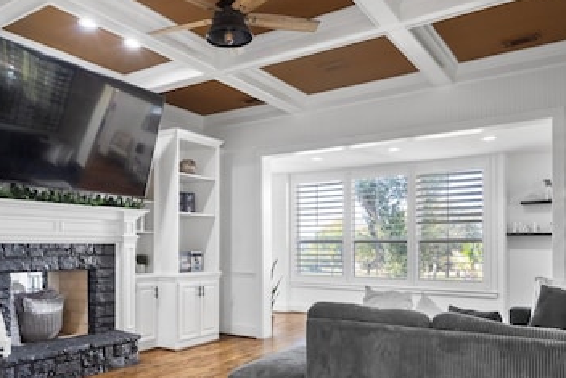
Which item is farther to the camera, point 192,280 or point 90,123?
point 192,280

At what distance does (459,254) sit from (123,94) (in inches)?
212

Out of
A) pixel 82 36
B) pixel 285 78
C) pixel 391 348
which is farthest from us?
pixel 285 78

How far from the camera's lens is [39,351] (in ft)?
13.1

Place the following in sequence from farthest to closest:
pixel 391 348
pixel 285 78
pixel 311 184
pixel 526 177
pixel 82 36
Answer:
1. pixel 311 184
2. pixel 526 177
3. pixel 285 78
4. pixel 82 36
5. pixel 391 348

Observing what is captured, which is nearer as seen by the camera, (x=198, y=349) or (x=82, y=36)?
(x=82, y=36)

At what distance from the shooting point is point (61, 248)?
4581 millimetres

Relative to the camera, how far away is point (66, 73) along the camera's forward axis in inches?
162

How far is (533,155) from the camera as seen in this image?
762 cm

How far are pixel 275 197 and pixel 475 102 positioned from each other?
4655 mm

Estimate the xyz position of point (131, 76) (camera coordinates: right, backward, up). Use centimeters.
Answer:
(-151, -515, 110)

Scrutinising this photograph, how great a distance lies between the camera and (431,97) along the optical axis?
5463 millimetres

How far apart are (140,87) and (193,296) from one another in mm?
2356

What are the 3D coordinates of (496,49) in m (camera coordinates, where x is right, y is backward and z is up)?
(1.78, -4.80, 1.16)

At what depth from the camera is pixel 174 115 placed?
633 centimetres

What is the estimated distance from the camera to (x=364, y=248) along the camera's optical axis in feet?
28.1

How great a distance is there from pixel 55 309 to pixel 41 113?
1.78m

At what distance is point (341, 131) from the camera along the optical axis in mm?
5945

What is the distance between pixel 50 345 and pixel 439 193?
5868mm

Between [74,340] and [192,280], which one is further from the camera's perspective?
[192,280]

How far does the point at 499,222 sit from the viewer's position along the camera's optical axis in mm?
7554

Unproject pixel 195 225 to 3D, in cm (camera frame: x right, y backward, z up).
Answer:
(-112, -653, -48)

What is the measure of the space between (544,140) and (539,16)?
3027mm
